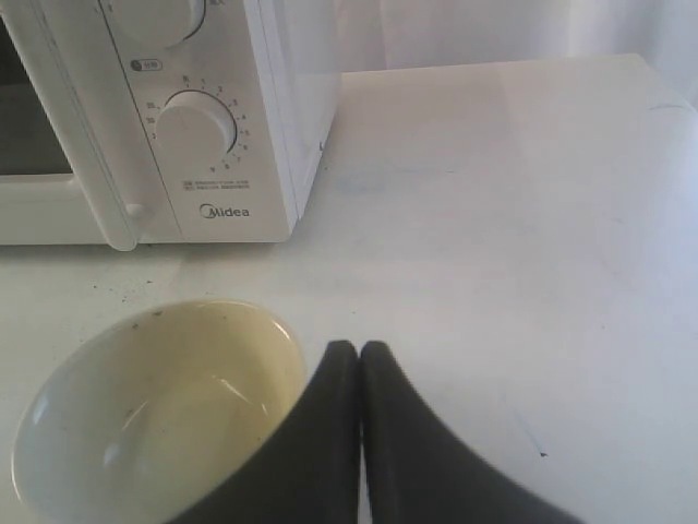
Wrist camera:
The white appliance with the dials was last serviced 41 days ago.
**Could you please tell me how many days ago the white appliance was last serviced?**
41 days ago

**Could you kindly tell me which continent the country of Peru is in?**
South America

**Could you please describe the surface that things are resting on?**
They are on a smooth, whitish tabletop with a few small marks.

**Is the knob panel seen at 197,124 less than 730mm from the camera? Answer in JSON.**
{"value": true}

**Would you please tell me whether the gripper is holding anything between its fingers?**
No, it isn't.

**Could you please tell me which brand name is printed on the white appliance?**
Midea

